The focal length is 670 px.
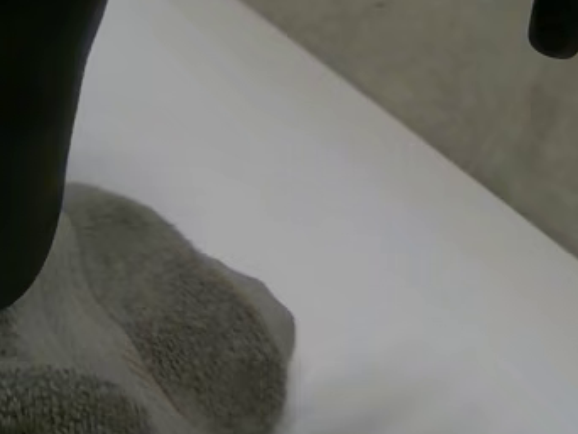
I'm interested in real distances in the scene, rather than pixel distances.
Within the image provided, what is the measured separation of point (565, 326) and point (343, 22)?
1.560 ft

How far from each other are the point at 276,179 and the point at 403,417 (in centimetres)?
23.1

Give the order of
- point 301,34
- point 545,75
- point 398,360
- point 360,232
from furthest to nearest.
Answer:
point 301,34, point 545,75, point 360,232, point 398,360

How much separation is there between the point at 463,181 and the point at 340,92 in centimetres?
18.6

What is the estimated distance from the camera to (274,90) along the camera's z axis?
0.696m

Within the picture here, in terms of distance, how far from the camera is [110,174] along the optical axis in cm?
44.5

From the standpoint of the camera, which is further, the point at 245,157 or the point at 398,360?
the point at 245,157

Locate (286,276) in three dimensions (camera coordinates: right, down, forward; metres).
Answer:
(-0.001, 0.038, 0.428)

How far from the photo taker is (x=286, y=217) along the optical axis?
488 mm

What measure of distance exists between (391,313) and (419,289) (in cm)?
4.8

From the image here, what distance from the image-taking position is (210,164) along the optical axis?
1.671ft

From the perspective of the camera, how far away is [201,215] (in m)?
0.449

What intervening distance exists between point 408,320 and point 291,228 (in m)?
0.105

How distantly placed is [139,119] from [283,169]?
117mm

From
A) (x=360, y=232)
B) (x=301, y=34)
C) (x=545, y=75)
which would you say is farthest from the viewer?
(x=301, y=34)

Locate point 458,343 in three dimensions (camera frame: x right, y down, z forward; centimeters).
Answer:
(11.4, 8.5, 43.8)

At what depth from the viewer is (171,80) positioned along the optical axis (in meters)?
0.611

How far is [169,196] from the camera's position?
45.3cm

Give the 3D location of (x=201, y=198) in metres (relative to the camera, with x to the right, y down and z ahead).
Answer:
(-0.058, -0.013, 0.467)

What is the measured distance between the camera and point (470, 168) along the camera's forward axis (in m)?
0.720

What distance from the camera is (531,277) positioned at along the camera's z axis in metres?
0.567

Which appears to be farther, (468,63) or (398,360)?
(468,63)

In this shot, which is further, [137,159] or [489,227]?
[489,227]
